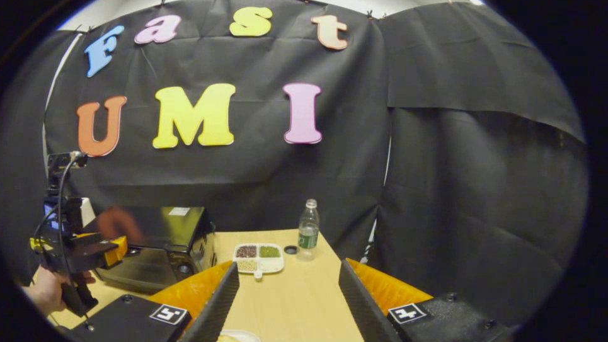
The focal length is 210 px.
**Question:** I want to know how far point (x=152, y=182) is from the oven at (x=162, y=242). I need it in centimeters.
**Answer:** 50 cm

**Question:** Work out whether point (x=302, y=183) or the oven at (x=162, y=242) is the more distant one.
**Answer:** point (x=302, y=183)

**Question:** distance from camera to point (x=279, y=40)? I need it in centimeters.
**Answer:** 77 cm

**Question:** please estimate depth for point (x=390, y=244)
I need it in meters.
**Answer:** 0.88 m

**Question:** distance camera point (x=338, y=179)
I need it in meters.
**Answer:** 0.91 m

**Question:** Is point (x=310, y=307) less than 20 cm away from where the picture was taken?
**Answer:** no

